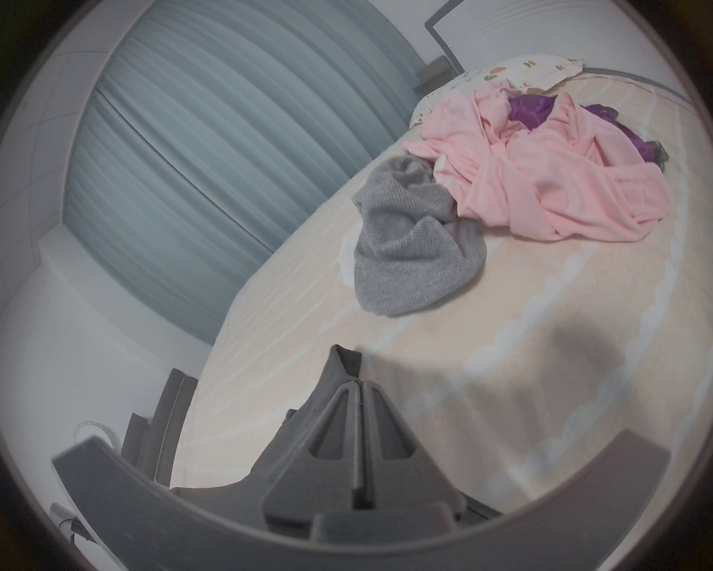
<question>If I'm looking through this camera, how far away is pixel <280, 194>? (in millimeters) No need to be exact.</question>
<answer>1185</answer>
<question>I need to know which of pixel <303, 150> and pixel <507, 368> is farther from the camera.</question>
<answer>pixel <303, 150></answer>
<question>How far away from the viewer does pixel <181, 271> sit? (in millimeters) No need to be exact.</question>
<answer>1410</answer>
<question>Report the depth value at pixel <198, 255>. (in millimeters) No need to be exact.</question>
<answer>1354</answer>
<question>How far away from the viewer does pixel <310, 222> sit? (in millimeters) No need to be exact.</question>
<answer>895</answer>
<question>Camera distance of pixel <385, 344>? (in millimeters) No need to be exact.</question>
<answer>188</answer>
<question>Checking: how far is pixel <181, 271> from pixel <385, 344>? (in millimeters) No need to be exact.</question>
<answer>2077</answer>
